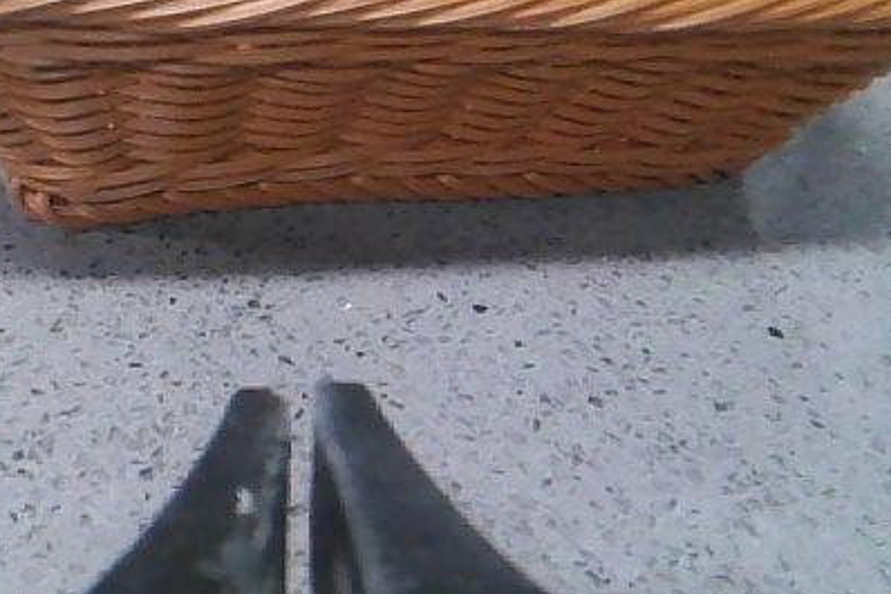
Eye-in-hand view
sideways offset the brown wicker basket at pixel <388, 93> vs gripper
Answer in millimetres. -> right: 19 mm
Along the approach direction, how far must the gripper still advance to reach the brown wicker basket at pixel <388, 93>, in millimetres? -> 104 mm
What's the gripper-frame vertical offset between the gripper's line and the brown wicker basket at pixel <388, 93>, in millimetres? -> up: 19 mm
